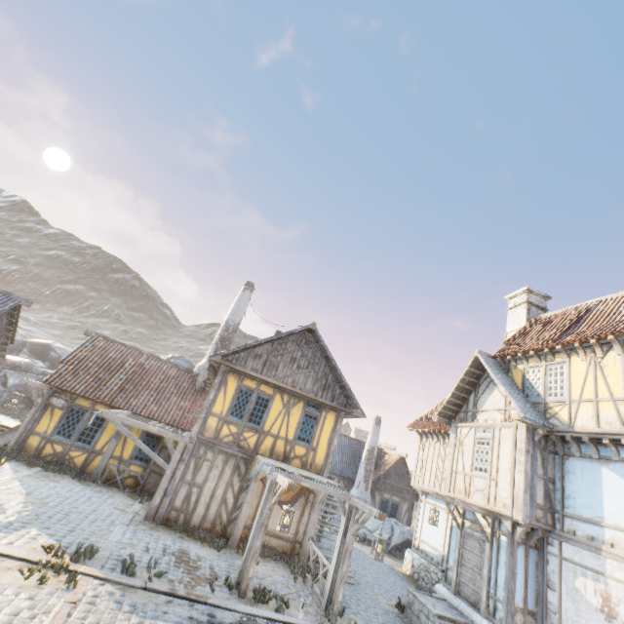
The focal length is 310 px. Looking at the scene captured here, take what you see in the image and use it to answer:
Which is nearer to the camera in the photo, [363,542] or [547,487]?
[547,487]

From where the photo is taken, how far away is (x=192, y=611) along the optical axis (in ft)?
22.5

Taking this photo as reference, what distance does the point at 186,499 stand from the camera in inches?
451

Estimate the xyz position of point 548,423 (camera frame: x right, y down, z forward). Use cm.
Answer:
(806, 380, 1063)

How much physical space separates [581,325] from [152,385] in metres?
19.0

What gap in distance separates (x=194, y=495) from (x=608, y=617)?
493 inches

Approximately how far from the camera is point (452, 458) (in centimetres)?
1359

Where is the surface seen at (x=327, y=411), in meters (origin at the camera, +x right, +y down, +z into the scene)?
(0.68, 4.48, 13.98)

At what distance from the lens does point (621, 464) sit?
899cm

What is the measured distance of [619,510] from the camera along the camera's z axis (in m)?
8.62

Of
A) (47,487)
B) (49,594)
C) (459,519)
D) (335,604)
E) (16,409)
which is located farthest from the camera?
(16,409)

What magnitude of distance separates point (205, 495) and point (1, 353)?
13648 mm

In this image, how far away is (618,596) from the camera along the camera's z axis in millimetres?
7984

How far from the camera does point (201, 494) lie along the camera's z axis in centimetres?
1163

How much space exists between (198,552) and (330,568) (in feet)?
13.7

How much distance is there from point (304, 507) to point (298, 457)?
1856 millimetres

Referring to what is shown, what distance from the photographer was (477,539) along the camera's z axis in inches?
438

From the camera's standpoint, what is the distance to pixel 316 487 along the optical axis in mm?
9969

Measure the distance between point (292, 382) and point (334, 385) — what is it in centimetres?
201

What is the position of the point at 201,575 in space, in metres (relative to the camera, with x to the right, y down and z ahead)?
(-3.02, 7.20, 8.52)

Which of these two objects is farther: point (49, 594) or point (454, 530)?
point (454, 530)

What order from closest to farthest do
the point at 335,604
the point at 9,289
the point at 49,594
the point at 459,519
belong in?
1. the point at 49,594
2. the point at 335,604
3. the point at 459,519
4. the point at 9,289

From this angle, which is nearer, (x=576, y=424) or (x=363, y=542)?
(x=576, y=424)
